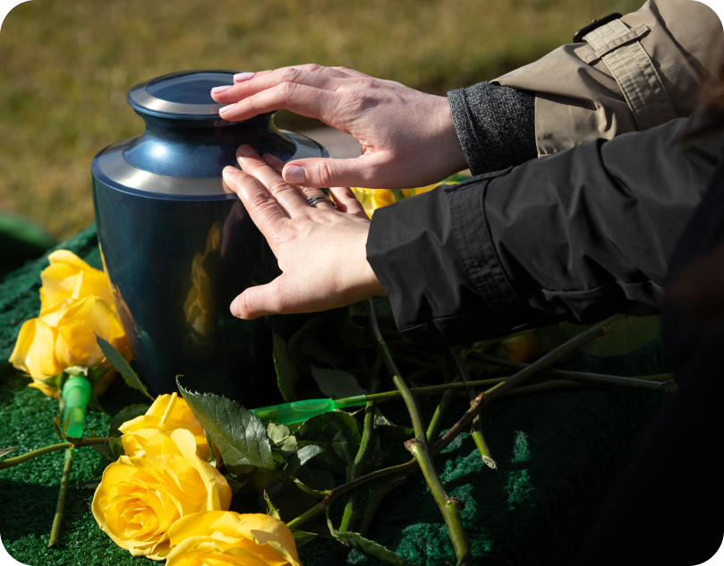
From one end to the other, the blue metal urn seen at (185, 235) is roughly 22.9 centimeters.
The direct distance between the blue metal urn seen at (185, 235) and the rose stem seen at (456, 425) works out to 23.6 centimeters.
